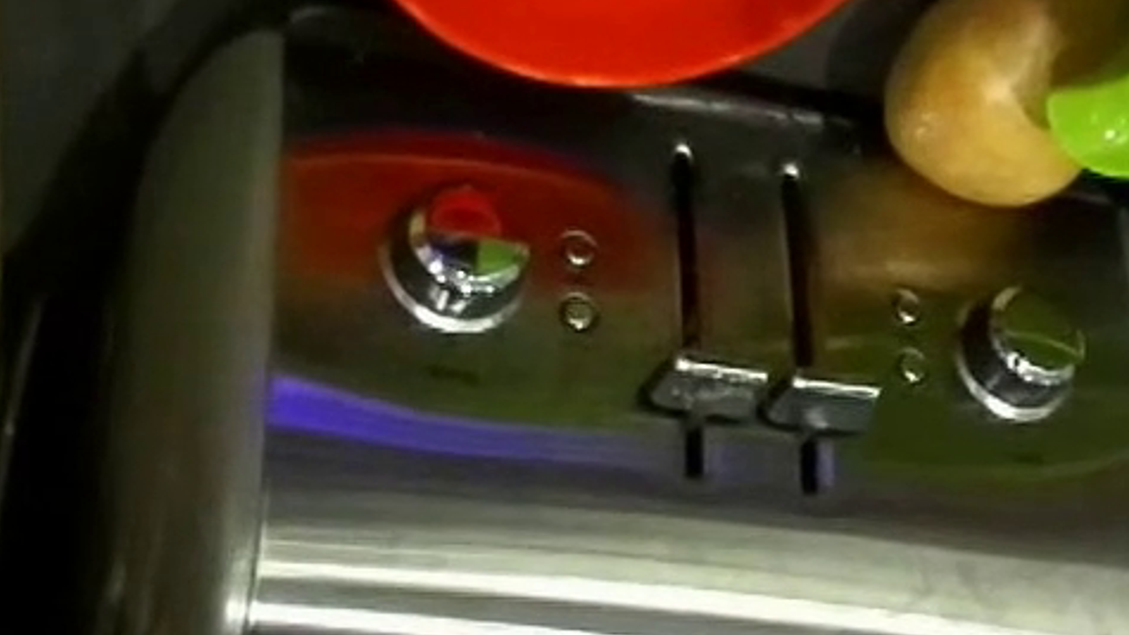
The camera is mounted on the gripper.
Were this image turned on its side clockwise, would the round knob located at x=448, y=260 be shown below or above the tan squash? above
After spinning the image a full circle, would the tan squash lie left or right of centre? right
